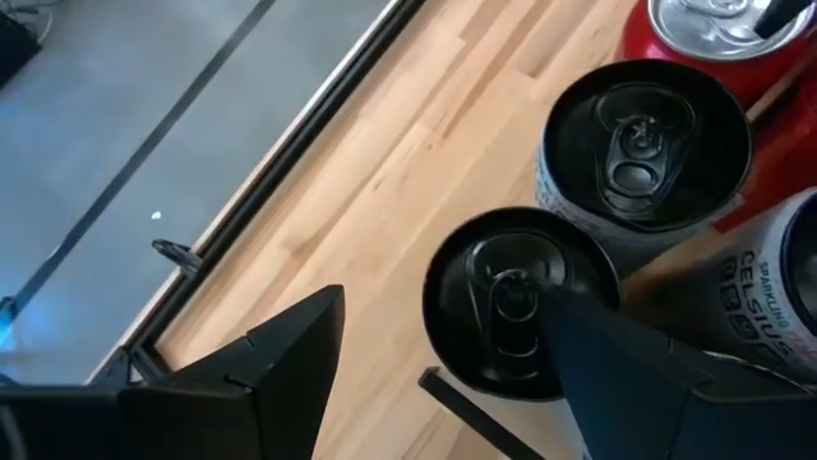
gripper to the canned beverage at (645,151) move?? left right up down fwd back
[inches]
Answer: Right 2.2 inches, up 1.5 inches and forward 0.8 inches.
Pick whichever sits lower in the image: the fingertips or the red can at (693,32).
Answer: The fingertips.
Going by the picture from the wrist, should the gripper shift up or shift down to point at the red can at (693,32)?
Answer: Up.
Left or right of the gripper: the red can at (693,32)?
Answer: Right.
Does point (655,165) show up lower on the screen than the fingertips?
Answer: No.
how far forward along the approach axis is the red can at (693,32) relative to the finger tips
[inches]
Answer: 3.0 inches.
